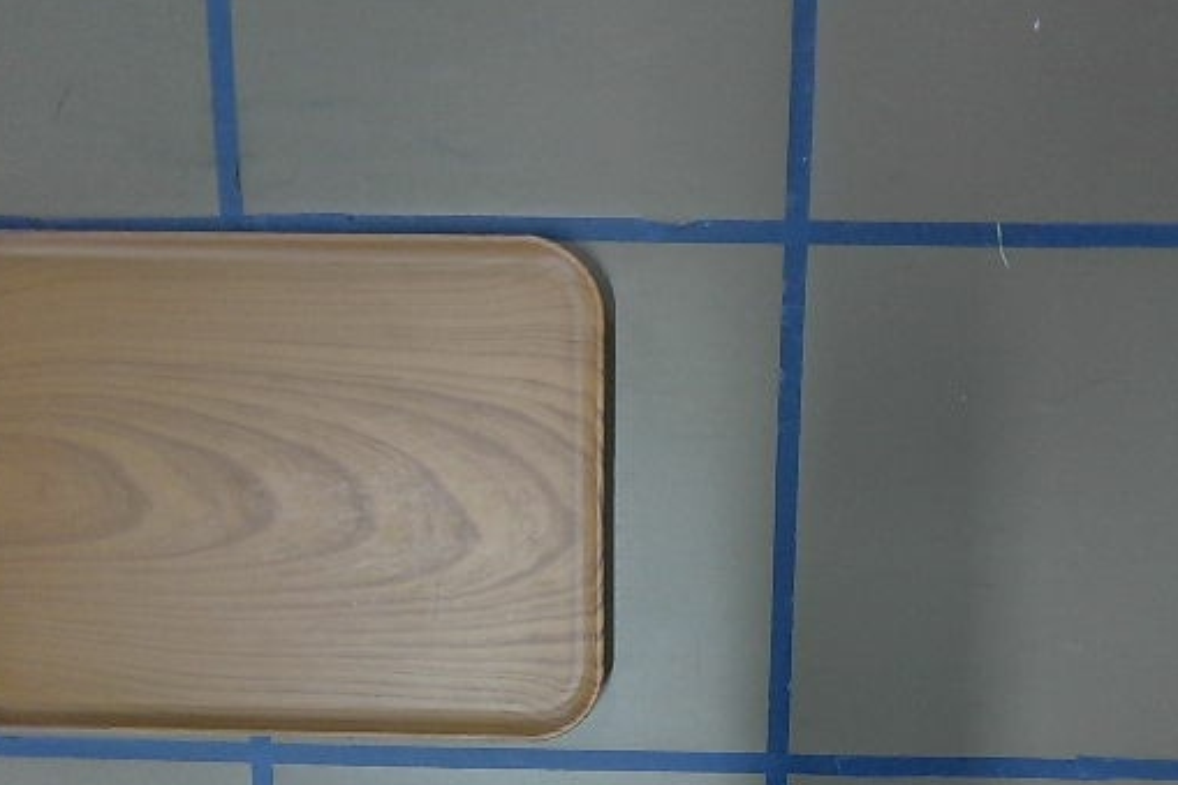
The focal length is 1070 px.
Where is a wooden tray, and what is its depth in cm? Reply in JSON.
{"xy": [262, 480], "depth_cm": 47.9}
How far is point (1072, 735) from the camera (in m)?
0.494
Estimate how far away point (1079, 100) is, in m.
0.445
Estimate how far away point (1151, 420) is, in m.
0.468
